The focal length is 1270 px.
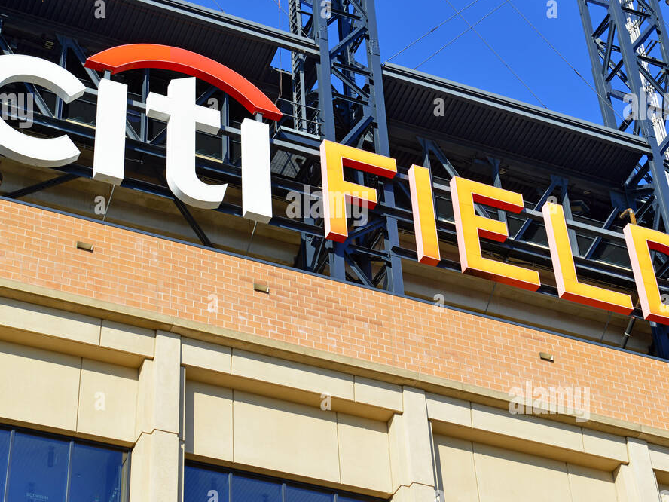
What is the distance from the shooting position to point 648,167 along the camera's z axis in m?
32.7

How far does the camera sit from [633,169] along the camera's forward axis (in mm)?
32969

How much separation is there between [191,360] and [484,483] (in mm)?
5517

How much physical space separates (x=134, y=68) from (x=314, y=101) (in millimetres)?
5685

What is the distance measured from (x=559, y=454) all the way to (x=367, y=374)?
3856 mm

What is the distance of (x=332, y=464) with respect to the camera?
2078 cm

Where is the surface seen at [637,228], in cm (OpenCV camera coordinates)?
(680, -50, 2851)

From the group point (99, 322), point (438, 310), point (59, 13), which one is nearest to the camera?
point (99, 322)

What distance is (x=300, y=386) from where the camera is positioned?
21.0m

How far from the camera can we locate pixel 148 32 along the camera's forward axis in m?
28.7

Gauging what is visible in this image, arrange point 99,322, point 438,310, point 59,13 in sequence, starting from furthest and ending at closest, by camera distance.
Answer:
point 59,13 > point 438,310 > point 99,322

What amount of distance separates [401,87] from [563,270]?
6379 mm

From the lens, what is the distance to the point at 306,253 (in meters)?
27.5

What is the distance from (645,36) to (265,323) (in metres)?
18.4

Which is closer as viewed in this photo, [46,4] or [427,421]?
[427,421]

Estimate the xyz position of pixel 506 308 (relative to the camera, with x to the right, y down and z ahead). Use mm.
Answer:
(4185, 1401, 30897)

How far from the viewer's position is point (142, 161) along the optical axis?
27.2 meters

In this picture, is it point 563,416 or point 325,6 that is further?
point 325,6

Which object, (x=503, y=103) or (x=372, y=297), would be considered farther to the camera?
(x=503, y=103)

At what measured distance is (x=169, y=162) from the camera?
964 inches

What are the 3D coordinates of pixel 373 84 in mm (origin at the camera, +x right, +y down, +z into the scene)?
(897, -3842, 29336)

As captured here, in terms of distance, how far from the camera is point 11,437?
1863cm

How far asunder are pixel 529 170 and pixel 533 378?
9.88 m
